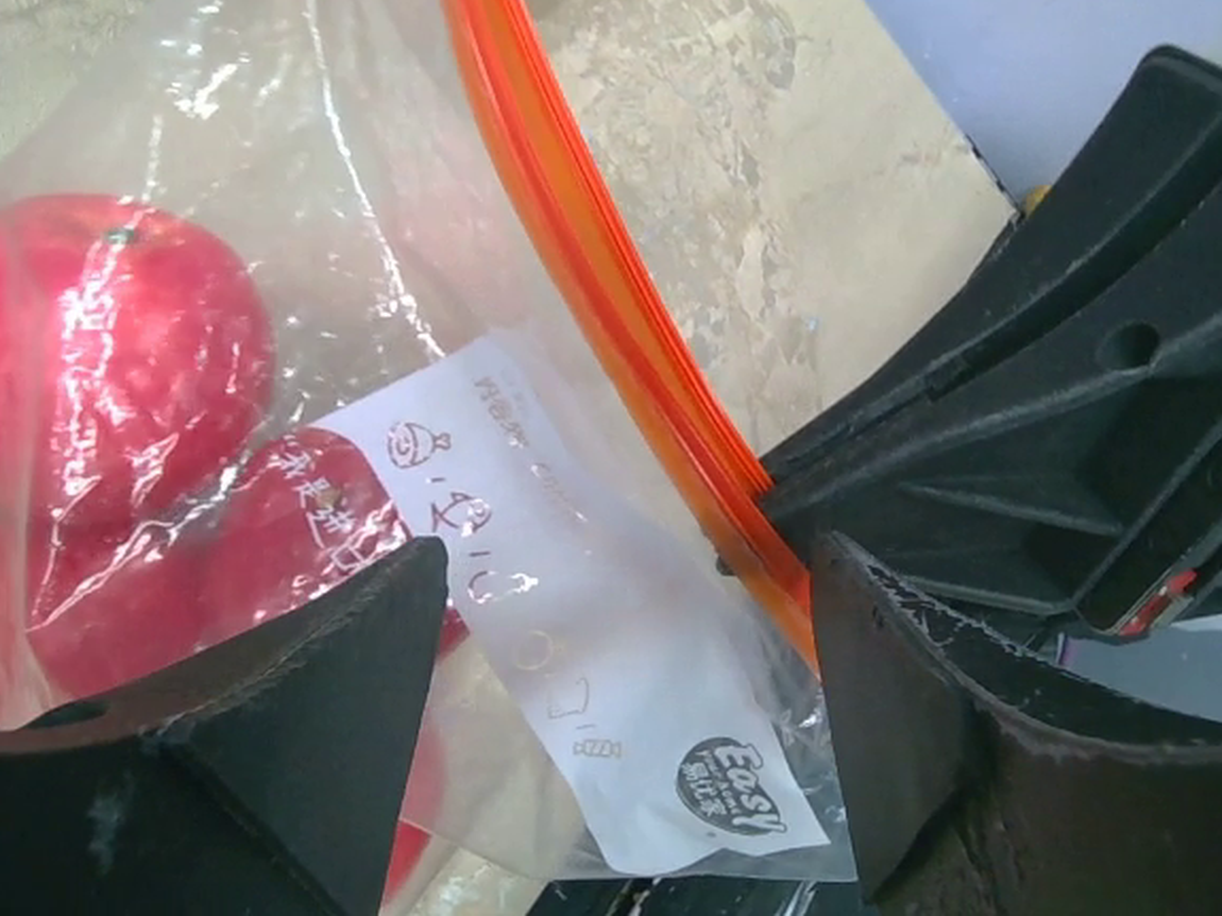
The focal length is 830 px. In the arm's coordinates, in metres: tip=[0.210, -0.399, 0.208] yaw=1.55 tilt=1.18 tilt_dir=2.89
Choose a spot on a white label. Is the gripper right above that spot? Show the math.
White label: pixel (591, 617)
Going straight down, the gripper lands at: (394, 608)
Offset right in the picture ≈ 0.013 m
Offset up in the picture ≈ -0.010 m
Picture right, in the arm's axes = (cos(yaw), sin(yaw)) = (cos(1.55), sin(1.55)) = (0.021, 1.000)
Picture up, in the arm's axes = (-sin(yaw), cos(yaw)) = (-1.000, 0.021)
Move = offset right · picture right + offset up · picture up = 0.013 · (0.021, 1.000) + (-0.010) · (-1.000, 0.021) = (0.010, 0.013) m
Goal = tip + move = (0.210, -0.399) + (0.010, 0.013) = (0.220, -0.386) m
Distance to move = √(0.010² + 0.013²) = 0.016 m
Lined up (within 0.02 m)? 0.016 < 0.02, so yes
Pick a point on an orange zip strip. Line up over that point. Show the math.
Orange zip strip: pixel (555, 183)
Going straight down, the gripper lands at: (394, 608)
Offset right in the picture ≈ -0.021 m (as if seen from straight overhead; perspective puts the point's pixel right of the landing spot)
Offset up in the picture ≈ 0.061 m
Picture right, in the arm's axes = (cos(yaw), sin(yaw)) = (cos(1.55), sin(1.55)) = (0.021, 1.000)
Picture up, in the arm's axes = (-sin(yaw), cos(yaw)) = (-1.000, 0.021)
Move = offset right · picture right + offset up · picture up = -0.021 · (0.021, 1.000) + 0.061 · (-1.000, 0.021) = (-0.061, -0.020) m
Goal = tip + move = (0.210, -0.399) + (-0.061, -0.020) = (0.149, -0.419) m
Distance to move = √((-0.061)² + (-0.020)²) = 0.064 m
Already lined up (within 0.02 m)? 0.064 ≥ 0.02, so no
